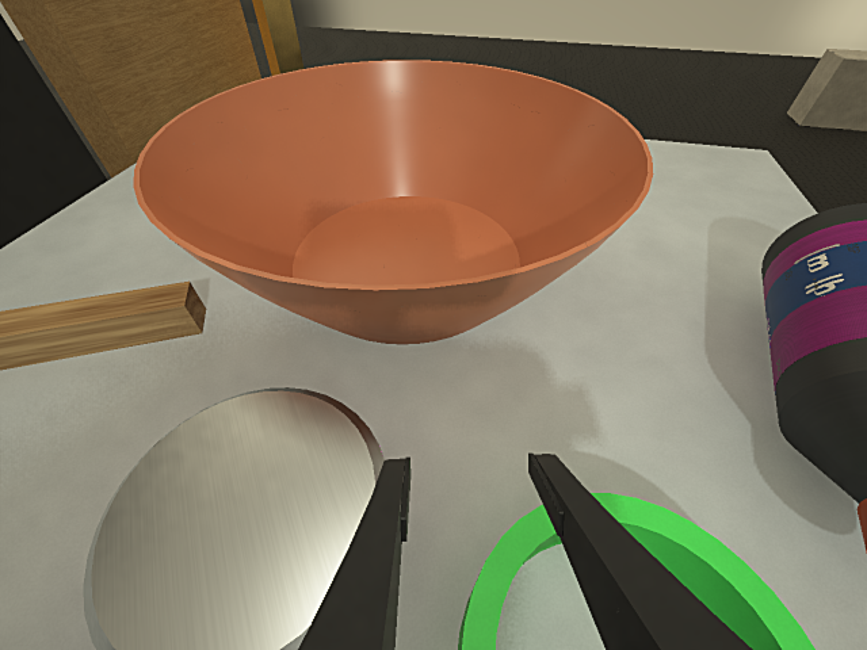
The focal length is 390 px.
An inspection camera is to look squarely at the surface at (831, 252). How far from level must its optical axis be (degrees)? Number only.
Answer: 43
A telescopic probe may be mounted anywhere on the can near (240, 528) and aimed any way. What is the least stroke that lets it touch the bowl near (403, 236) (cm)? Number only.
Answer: 2.6
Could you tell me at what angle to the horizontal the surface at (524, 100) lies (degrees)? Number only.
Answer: 64
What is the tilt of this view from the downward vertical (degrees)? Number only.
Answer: 42
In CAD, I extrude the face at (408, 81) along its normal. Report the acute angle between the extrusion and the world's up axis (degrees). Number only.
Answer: 66
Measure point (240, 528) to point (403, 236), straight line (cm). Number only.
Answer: 18.6
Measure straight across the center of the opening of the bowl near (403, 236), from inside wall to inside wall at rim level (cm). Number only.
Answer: 22.0
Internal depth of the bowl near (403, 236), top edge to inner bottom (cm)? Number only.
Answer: 7.4
